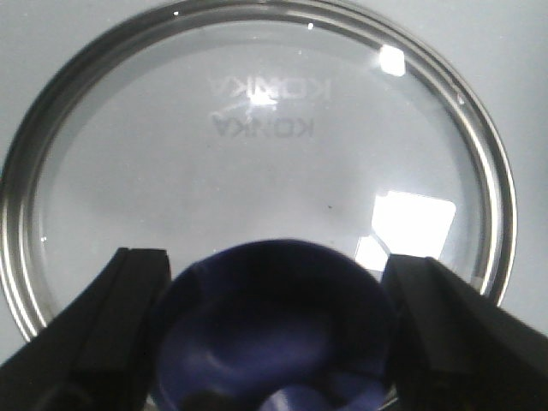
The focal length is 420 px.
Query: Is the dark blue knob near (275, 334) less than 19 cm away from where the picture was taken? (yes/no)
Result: Yes
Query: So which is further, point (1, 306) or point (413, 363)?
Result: Point (1, 306)
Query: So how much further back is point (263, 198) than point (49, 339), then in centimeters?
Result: 7.3 cm
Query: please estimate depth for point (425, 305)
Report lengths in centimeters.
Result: 9.1 cm
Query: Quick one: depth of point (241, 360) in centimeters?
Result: 9.3 cm
